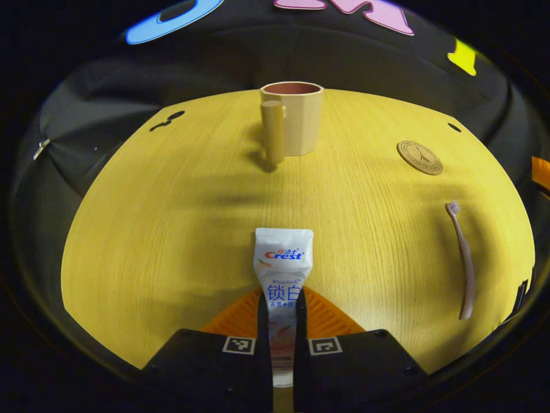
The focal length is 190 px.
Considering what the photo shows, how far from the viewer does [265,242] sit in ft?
0.462

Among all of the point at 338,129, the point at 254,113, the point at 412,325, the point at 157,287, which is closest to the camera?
the point at 412,325

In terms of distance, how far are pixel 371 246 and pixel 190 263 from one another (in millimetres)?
186

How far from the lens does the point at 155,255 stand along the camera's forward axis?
174mm

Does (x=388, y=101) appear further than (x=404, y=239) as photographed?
Yes

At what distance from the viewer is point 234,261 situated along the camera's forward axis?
0.167m

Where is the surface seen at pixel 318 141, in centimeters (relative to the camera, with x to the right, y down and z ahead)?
(6.6, -11.3, 26.1)

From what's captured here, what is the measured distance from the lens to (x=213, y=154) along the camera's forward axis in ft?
0.865

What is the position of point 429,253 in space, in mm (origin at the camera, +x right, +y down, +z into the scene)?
(175, 60, 146)

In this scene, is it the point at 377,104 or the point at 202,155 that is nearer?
the point at 202,155

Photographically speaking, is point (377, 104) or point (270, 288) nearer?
point (270, 288)

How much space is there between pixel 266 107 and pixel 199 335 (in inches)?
7.69

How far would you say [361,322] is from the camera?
0.120 metres

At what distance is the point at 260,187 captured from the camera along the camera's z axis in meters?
0.218

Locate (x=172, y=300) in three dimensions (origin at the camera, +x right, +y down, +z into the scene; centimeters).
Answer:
(-10.8, 10.8, 14.4)

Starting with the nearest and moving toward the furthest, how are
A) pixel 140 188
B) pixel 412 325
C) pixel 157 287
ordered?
pixel 412 325 < pixel 157 287 < pixel 140 188

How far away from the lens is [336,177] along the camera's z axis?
217 millimetres

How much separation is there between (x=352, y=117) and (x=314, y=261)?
325 millimetres

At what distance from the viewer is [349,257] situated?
15.9 centimetres

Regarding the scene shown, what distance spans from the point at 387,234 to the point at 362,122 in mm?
261

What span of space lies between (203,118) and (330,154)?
0.305 meters

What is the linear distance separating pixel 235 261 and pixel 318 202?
0.112 metres

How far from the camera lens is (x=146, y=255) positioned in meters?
0.174
